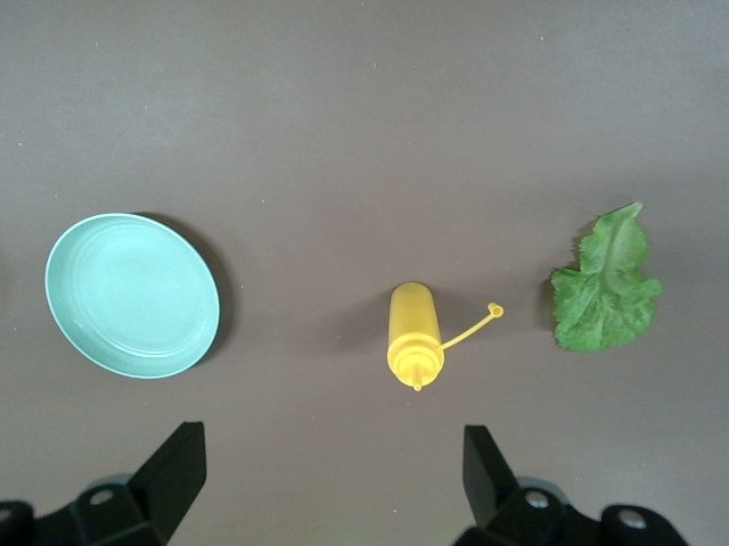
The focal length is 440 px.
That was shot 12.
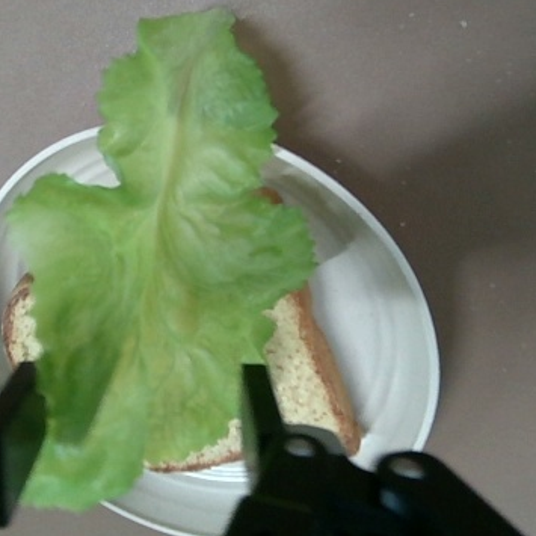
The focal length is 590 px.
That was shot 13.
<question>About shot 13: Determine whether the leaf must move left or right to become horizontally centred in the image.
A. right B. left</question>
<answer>A</answer>
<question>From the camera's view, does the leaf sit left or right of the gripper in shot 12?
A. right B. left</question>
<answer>A</answer>
